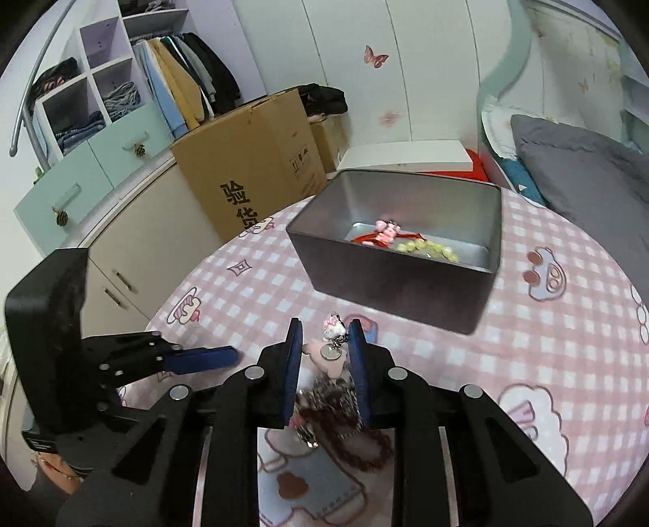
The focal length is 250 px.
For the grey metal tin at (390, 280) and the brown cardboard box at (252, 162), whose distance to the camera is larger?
the brown cardboard box
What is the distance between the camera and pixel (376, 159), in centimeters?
108.9 centimeters
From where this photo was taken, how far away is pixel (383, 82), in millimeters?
986 millimeters
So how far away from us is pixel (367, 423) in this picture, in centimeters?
6.8 centimeters
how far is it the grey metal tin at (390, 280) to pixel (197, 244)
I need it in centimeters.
100.1 centimeters
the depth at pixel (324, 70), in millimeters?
1004 millimeters
